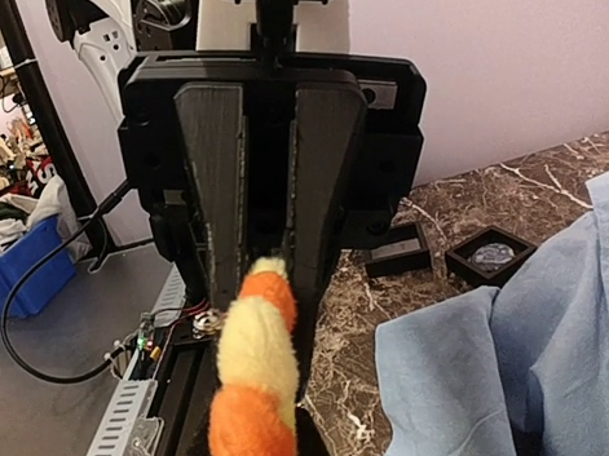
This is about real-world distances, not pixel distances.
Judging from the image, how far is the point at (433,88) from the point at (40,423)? approx 661 millimeters
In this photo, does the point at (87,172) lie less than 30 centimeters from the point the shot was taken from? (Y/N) N
